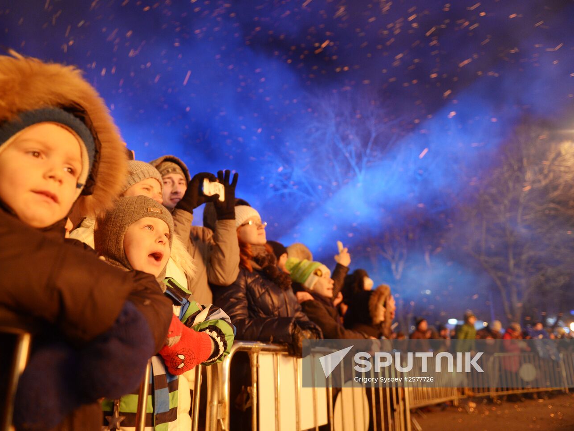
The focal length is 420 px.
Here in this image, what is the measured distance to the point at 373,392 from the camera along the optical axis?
4524 millimetres

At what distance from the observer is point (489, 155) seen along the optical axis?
1932 centimetres

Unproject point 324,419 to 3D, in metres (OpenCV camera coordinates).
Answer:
(0.33, 1.81, 3.71)

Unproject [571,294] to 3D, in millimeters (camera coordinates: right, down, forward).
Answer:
(19248, 5338, 28579)

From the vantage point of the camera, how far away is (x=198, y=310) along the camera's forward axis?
2.11 m

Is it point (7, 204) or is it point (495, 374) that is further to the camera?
point (495, 374)

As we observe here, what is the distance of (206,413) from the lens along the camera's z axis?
2327 millimetres

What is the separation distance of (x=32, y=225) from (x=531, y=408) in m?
9.99

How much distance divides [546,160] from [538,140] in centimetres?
91

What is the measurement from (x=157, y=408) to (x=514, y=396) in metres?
11.2

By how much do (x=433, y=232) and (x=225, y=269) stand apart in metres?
25.0

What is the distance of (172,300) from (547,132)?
2011 centimetres

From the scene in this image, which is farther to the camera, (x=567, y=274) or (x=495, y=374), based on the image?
(x=567, y=274)

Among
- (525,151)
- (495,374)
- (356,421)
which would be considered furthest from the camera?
(525,151)

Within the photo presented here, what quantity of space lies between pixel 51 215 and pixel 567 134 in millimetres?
20909

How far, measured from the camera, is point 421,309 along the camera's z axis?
45.9 meters

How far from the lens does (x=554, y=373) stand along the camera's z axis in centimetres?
1104

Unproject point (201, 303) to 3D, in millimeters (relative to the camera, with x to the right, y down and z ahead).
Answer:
(-618, 637, 3002)

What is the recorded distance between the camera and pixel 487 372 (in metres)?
10.1

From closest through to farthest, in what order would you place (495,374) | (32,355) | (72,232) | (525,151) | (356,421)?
(32,355)
(72,232)
(356,421)
(495,374)
(525,151)

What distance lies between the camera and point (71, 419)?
951mm

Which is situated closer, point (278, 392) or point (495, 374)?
point (278, 392)

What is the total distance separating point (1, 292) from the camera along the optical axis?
806 millimetres
